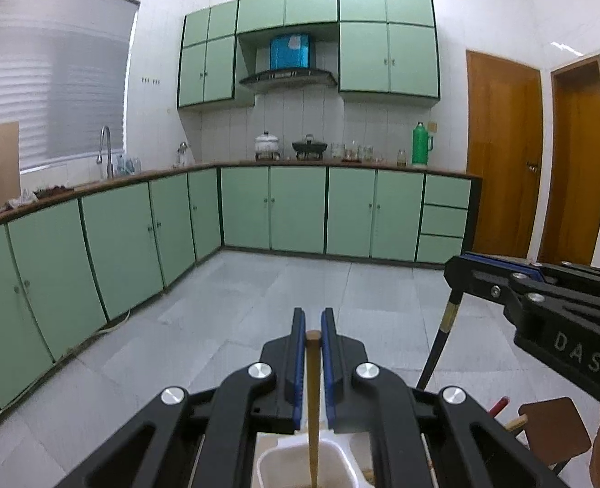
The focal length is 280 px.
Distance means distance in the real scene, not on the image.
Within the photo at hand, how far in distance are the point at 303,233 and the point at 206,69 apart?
5.806 ft

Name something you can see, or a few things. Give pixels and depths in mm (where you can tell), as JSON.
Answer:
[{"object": "white plastic utensil holder", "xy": [266, 475], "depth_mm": 169}, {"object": "dark chopstick", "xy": [439, 343]}, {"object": "light wooden chopstick", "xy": [312, 411]}]

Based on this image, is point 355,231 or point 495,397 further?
point 355,231

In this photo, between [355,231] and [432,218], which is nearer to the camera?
[432,218]

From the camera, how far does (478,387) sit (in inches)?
35.03

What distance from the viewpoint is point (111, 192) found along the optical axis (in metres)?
1.212

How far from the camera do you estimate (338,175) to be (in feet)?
6.687

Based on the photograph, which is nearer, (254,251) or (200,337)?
(200,337)

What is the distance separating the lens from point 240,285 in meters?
1.858

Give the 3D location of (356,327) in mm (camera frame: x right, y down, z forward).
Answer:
(293, 434, 1393)

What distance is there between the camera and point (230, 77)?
82.59 inches

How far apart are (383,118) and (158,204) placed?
1.984 metres

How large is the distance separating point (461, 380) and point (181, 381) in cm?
119.0

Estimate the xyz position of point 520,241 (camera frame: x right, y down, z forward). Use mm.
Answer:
(2284, -42, 2246)

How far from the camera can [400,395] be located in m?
0.063

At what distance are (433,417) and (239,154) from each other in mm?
2931

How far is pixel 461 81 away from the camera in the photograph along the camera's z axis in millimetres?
1953

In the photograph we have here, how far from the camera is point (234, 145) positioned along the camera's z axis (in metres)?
2.727
